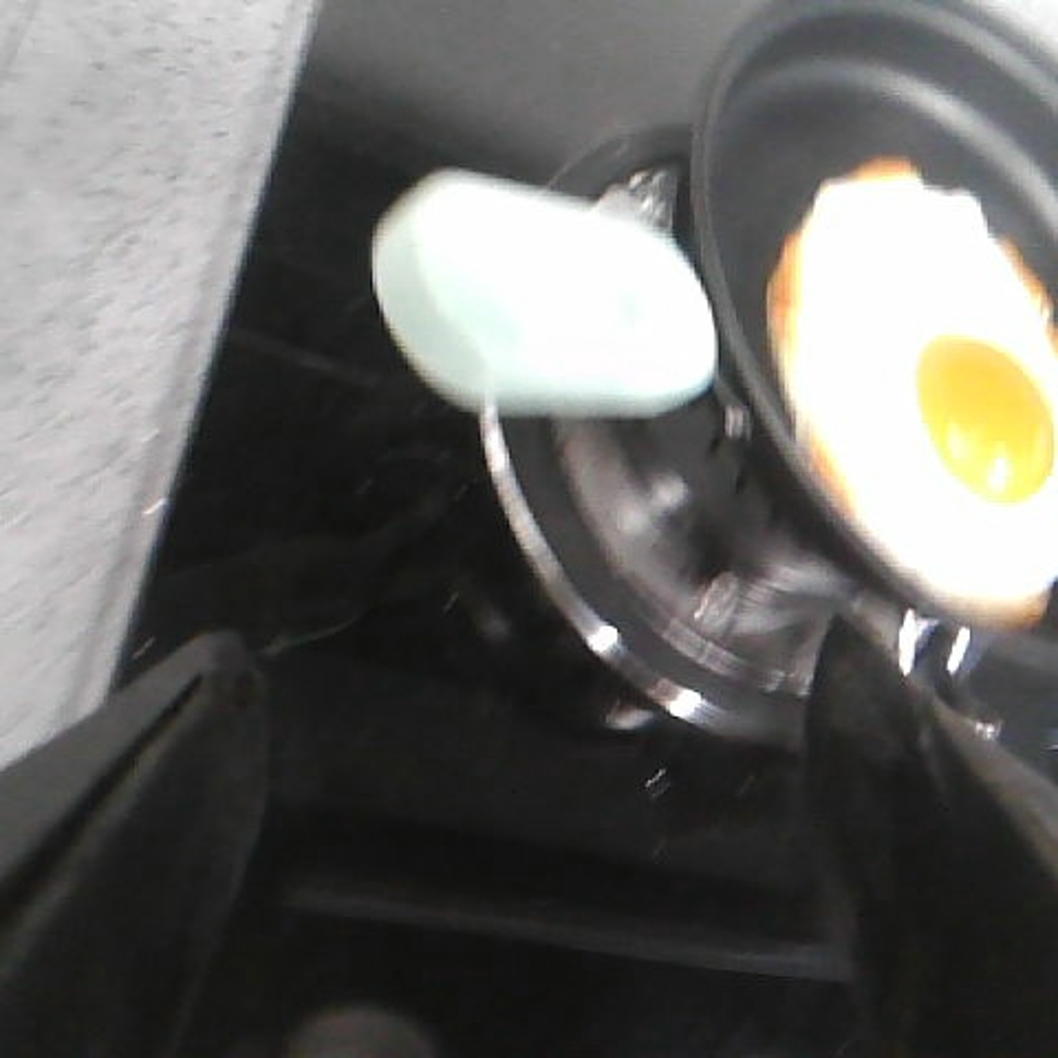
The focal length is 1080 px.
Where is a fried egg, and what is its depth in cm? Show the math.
Location: (924, 358)
Edge pixels: (836, 181), (1037, 617)
Size in the image = √((1037 - 836)² + (617 - 181)²) = 480 px
Physical size ≈ 11.2 cm
Depth = focal length · physical size / size in the image = 1080 · 11.2 / 480 = 25.2 cm
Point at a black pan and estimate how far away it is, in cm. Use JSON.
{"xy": [832, 87], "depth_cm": 27.2}
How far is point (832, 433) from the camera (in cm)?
22.5
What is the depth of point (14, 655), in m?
0.208
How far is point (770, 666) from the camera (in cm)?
27.8
